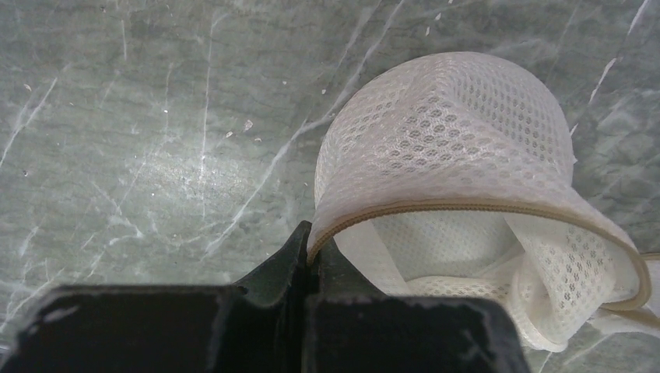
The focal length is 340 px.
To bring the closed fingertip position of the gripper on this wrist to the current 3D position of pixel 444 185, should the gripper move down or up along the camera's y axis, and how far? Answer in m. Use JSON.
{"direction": "up", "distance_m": 0.018}

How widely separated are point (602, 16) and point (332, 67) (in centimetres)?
15.5

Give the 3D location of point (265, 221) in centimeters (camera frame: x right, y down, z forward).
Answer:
(-4.2, 2.1, 22.1)

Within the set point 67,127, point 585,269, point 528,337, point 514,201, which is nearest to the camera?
point 514,201

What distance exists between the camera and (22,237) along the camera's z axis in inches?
8.67

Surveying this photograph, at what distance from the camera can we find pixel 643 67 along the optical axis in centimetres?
19.7

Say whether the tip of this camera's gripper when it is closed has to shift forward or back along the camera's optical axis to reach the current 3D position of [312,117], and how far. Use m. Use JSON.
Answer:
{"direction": "forward", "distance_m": 0.051}

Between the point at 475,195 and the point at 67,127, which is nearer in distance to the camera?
the point at 475,195

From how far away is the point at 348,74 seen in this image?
193 mm

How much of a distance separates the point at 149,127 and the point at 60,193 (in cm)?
7.5

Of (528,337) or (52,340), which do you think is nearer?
(52,340)

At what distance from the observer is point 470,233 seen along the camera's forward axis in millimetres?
201

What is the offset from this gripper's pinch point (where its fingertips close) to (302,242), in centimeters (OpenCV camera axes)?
(-0.3, 0.1, -3.5)

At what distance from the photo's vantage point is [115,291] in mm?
34

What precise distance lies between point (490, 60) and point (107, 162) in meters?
0.230

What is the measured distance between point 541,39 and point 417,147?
138mm

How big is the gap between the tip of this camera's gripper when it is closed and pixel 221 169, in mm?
90

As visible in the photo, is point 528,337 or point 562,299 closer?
point 562,299

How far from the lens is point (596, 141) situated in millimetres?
211

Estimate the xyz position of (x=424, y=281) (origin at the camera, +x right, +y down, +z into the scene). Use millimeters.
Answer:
(60, 59, 211)

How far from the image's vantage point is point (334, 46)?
0.188 metres

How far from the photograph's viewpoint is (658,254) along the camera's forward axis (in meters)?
0.236

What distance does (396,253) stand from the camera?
0.704ft

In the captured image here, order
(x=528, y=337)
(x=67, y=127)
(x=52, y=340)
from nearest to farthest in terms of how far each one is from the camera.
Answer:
(x=52, y=340), (x=528, y=337), (x=67, y=127)

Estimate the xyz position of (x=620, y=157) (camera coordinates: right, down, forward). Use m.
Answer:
(0.189, -0.020, 0.215)

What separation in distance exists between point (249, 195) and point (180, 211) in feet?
0.154

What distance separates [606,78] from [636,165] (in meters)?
0.064
